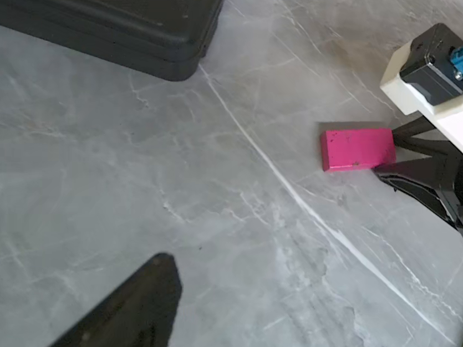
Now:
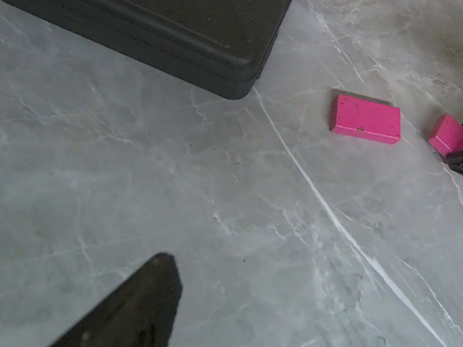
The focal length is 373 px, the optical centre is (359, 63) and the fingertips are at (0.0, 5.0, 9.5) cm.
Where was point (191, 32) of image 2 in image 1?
[116, 10]
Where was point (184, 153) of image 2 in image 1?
[126, 142]
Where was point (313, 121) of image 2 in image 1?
[268, 98]
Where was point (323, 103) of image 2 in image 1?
[278, 79]
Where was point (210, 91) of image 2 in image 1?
[149, 74]
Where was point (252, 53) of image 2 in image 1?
[189, 30]
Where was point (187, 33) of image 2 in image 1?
[111, 11]
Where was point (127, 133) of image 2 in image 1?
[57, 127]
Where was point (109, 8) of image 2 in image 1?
out of view
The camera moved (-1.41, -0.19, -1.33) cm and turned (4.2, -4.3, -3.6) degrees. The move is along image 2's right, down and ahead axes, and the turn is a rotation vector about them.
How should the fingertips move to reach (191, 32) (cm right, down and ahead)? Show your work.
In image 1: (116, 10)
Lens distortion: small
Corrected for the turn = (116, 10) rotated by (-4.2, 4.3, 3.6) degrees = (159, 26)
Parallax in x = 159 − 191 = -32 px
Pixels from centre = 159 − 359 = -200 px
Depth = (focal length × move right − pixels from centre × move ahead) ÷ parallax = (373 × (-1.41) − (-200) × (-1.33)) ÷ (-32) = (-525.93 − 266) ÷ (-32) = -791.93 ÷ (-32) = 24.7 cm
Right of the camera ≈ -11.1 cm
Down from the camera ≈ -1.9 cm
Offset = (right, down, depth) − fingertips = (-11.1, -1.9, 24.7) − (0.0, 5.0, 9.5) = (-11.1, -6.9, 15.2) cm
Would the fingertips close on that exact spot? no
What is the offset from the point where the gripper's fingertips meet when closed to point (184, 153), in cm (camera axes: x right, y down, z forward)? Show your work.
In image 1: (126, 142)
Lens distortion: small
Corrected for the turn = (126, 142) rotated by (-4.2, 4.3, 3.6) degrees = (155, 153)
Parallax in x = 155 − 184 = -29 px
Pixels from centre = 155 − 359 = -204 px
Depth = (focal length × move right − pixels from centre × move ahead) ÷ parallax = (373 × (-1.41) − (-204) × (-1.33)) ÷ (-29) = (-525.93 − 271.32) ÷ (-29) = -797.25 ÷ (-29) = 27.5 cm
Right of the camera ≈ -12.8 cm
Down from the camera ≈ 6.2 cm
Offset = (right, down, depth) − fingertips = (-12.8, 6.2, 27.5) − (0.0, 5.0, 9.5) = (-12.8, 1.2, 18.0) cm
Would the fingertips close on that exact spot? no
